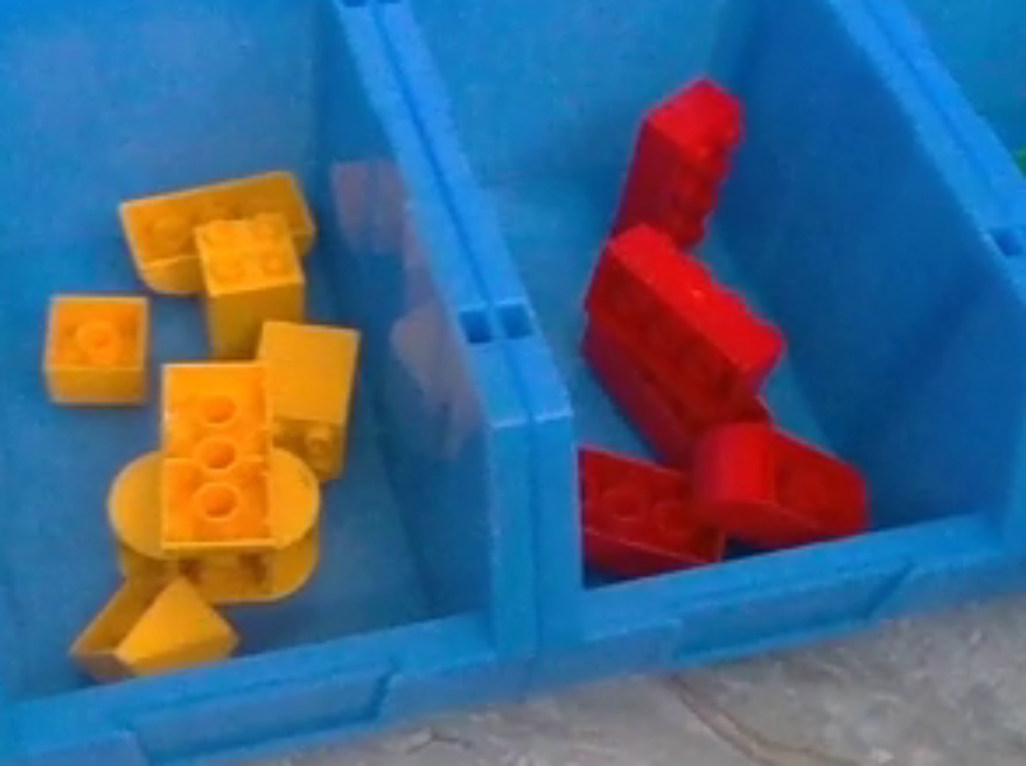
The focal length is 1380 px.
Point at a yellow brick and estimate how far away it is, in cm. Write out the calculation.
Location: (306, 362)
Endpoints: (297, 453), (309, 328)
Size in pixels = sqrt((309 - 297)^2 + (453 - 328)^2) = 126 px
Physical size: about 4.2 cm
Depth = focal length * physical size / size in pixels = 1380 * 4.2 / 126 = 46.0 cm
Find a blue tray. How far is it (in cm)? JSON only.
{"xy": [495, 127], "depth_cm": 50.8}
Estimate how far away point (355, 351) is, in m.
0.441
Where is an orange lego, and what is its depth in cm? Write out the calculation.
Location: (96, 334)
Endpoints: (93, 405), (98, 300)
Size in pixels = sqrt((98 - 93)^2 + (405 - 300)^2) = 105 px
Physical size: about 3.8 cm
Depth = focal length * physical size / size in pixels = 1380 * 3.8 / 105 = 49.9 cm
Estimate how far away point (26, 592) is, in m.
0.433
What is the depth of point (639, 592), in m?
0.382
